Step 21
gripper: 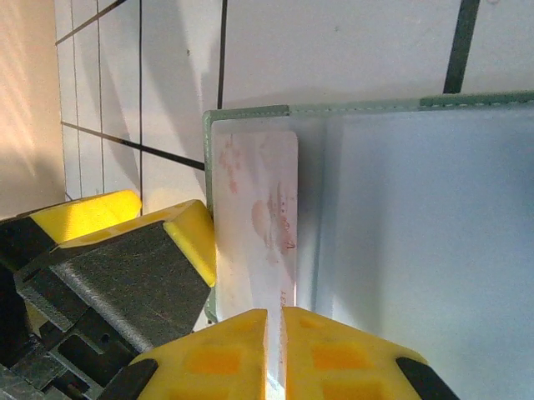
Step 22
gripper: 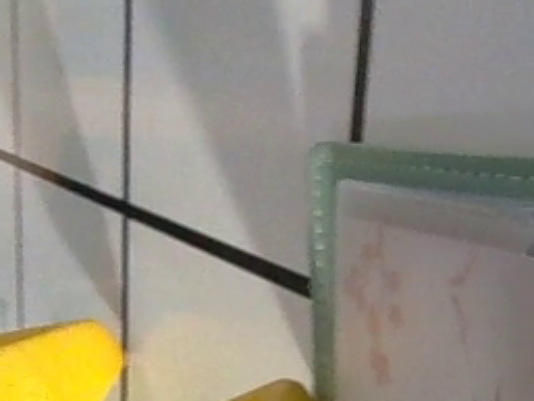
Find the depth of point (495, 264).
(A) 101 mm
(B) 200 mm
(A) 101 mm
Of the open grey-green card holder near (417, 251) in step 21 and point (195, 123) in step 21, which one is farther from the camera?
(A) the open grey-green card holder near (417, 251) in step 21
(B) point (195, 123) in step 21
(B) point (195, 123) in step 21
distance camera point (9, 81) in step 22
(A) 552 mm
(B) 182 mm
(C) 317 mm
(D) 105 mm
(C) 317 mm
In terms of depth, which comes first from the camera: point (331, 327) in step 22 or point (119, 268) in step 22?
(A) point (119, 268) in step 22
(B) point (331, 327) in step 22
(B) point (331, 327) in step 22
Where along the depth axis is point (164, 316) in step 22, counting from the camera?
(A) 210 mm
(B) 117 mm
(A) 210 mm
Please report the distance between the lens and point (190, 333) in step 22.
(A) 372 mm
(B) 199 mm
(B) 199 mm
